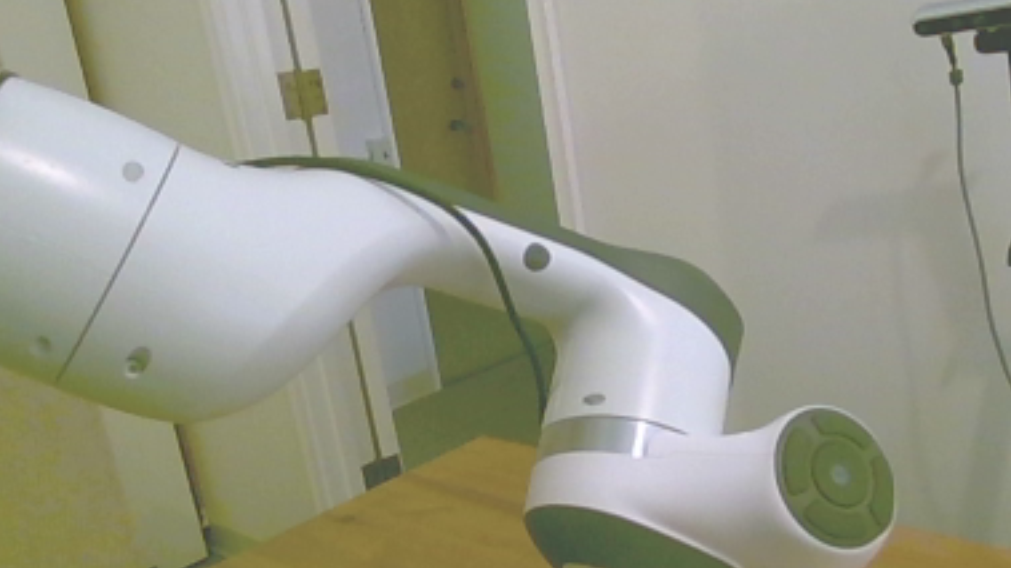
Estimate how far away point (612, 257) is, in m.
0.545
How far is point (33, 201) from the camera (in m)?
0.361
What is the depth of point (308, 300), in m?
0.416
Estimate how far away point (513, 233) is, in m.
0.512
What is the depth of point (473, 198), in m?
0.506
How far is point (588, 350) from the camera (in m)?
0.539
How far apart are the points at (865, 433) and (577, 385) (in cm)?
14.4
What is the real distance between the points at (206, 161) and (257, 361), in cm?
8.3
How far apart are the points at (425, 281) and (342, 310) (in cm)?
8.5
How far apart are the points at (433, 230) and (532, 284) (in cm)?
6.5
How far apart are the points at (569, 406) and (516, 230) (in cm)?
9.2
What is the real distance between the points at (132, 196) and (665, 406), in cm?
25.6
